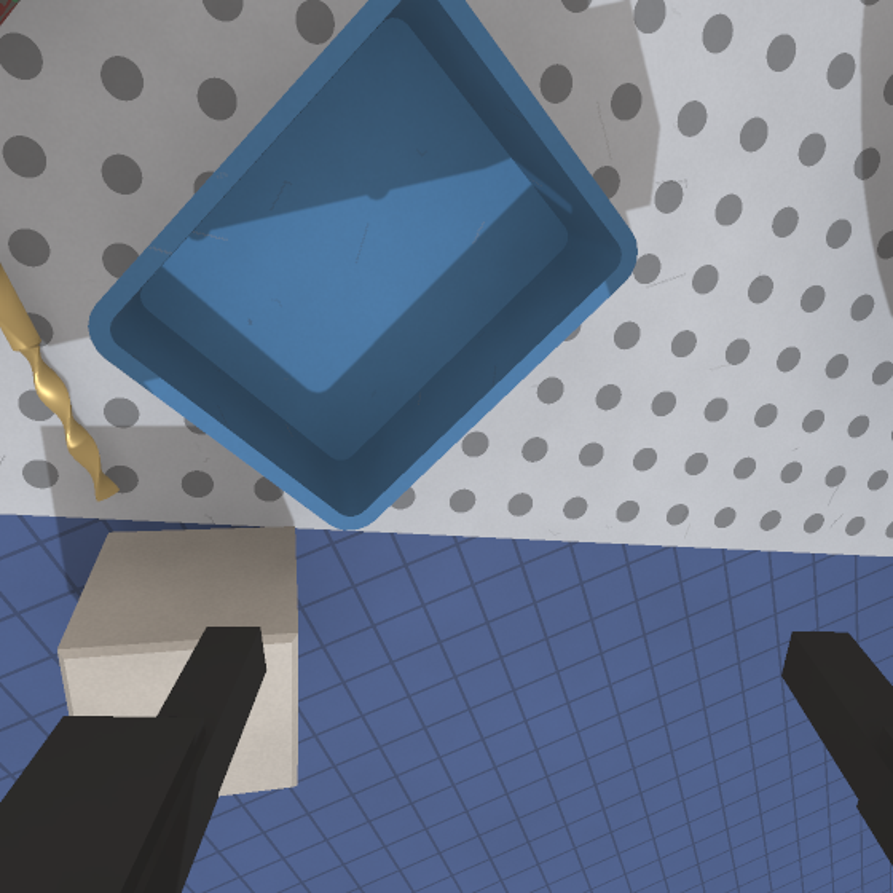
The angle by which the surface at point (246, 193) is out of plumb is 90 degrees.
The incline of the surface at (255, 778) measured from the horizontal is 0 degrees.
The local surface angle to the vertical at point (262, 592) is 0 degrees.
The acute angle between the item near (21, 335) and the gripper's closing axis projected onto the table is 78 degrees.
